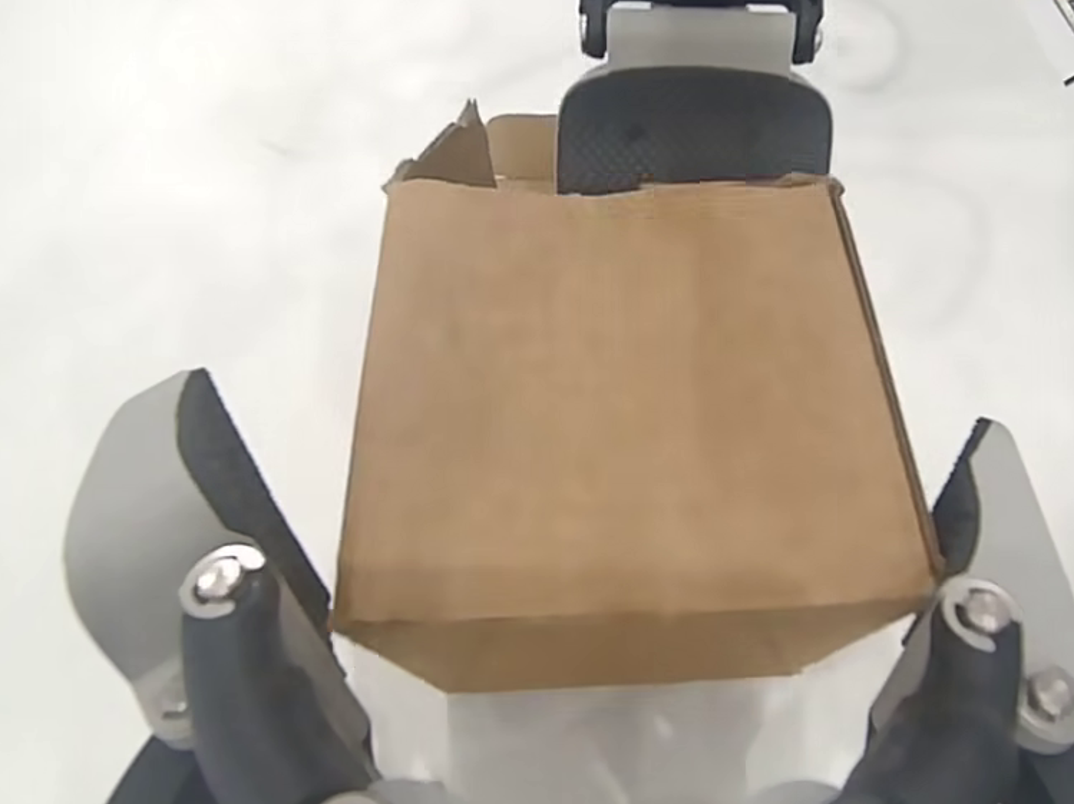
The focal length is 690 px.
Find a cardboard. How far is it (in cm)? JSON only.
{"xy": [631, 456], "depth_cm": 9.7}
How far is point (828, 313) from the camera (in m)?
0.113
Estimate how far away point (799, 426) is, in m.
0.100
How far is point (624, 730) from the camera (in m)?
0.153
